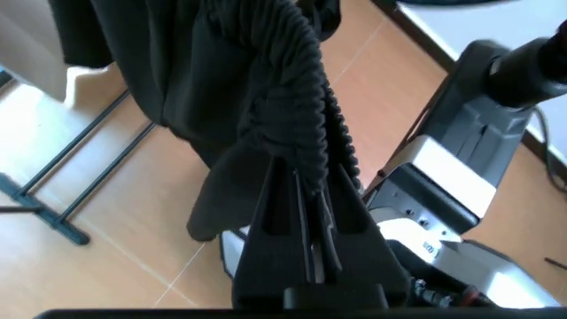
3D distance between the spot at pixel (225, 240) and the spot at pixel (352, 95) = 926 mm.
3D distance between the spot at pixel (190, 264) and the spot at pixel (405, 159) = 995 mm.
3D distance between the spot at pixel (526, 92) and the spot at pixel (115, 219) = 1246 mm.
estimated depth of the spot at pixel (190, 264) = 1140 mm.
lens-to-spot at pixel (352, 95) distance = 1424 mm.
farther-by the spot at pixel (115, 219) vs the spot at pixel (225, 240) = 178 mm.
the spot at pixel (526, 92) observed depth = 386 mm.
the spot at pixel (45, 47) or the spot at pixel (405, 159) in front = The spot at pixel (405, 159).
